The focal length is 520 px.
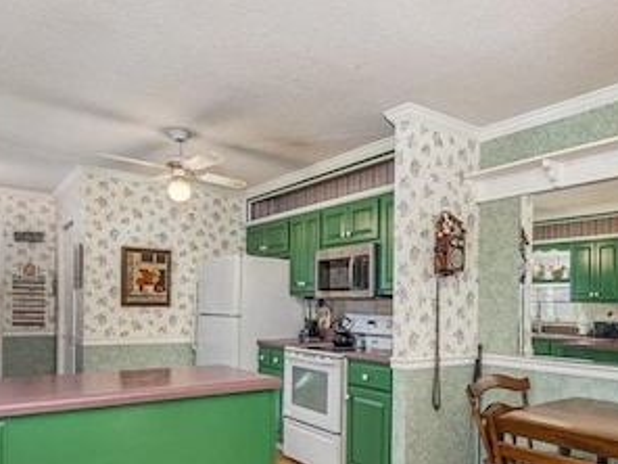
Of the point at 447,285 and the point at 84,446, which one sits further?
the point at 447,285

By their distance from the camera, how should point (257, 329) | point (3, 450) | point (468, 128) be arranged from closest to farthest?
point (3, 450)
point (468, 128)
point (257, 329)

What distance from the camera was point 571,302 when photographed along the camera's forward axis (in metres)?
2.94

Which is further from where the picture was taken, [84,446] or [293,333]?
[293,333]

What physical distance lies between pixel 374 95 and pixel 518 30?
0.97m

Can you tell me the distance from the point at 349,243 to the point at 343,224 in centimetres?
18

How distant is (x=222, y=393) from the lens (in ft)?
6.74

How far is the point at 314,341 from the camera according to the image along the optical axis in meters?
4.60

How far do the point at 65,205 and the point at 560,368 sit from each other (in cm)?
506

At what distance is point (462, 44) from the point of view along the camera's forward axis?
2.50 metres

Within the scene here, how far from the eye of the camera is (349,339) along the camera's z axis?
4338 millimetres

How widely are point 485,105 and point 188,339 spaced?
3.60m

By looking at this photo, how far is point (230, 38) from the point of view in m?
2.64

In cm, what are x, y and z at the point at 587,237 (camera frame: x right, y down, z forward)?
(165, 4, 290)

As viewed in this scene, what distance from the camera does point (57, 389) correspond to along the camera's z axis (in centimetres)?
192

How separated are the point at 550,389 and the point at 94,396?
8.09ft

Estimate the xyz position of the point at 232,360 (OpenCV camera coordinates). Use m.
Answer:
(-0.63, 1.15, 4.57)

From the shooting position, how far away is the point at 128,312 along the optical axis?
5.05 m

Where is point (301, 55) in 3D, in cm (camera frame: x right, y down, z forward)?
(0, -83, 275)

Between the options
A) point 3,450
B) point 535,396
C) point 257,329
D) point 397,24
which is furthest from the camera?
point 257,329

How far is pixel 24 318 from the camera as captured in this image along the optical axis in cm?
599

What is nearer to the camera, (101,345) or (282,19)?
(282,19)

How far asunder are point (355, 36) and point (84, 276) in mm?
3428
